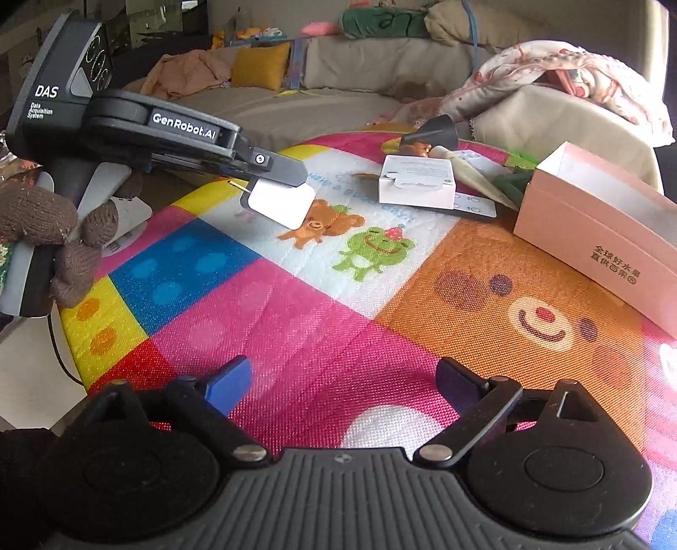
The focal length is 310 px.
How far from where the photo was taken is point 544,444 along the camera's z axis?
51 millimetres

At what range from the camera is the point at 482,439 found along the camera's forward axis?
61 mm

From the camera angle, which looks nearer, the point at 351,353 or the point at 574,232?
the point at 351,353

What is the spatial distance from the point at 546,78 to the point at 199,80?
1.895 metres

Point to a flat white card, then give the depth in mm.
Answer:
(472, 207), 274 mm

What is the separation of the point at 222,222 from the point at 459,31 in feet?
3.641

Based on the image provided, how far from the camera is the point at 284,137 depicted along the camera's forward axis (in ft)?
2.573

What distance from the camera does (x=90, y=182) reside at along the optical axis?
0.412 ft

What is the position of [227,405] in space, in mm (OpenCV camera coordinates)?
(-42, 44, 103)

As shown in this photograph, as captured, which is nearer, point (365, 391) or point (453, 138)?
point (365, 391)

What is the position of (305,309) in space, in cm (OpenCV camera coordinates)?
(-2.2, 1.5, 19.3)

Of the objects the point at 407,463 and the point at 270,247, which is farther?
the point at 270,247

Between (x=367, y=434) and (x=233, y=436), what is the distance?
90 millimetres

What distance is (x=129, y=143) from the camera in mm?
118

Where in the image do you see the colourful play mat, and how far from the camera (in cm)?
[322,305], 19.5 cm

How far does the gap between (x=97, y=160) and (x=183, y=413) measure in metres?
0.148

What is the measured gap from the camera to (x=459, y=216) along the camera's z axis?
0.275 metres

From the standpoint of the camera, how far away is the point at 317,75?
127.8cm

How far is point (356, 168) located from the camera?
33.9 centimetres

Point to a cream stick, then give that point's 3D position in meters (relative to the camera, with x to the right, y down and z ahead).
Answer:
(474, 174), at (0.140, -0.117, 0.299)

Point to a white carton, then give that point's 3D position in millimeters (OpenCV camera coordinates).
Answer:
(417, 180), at (65, -90, 258)

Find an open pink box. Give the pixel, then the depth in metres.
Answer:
(593, 220), 0.190 metres
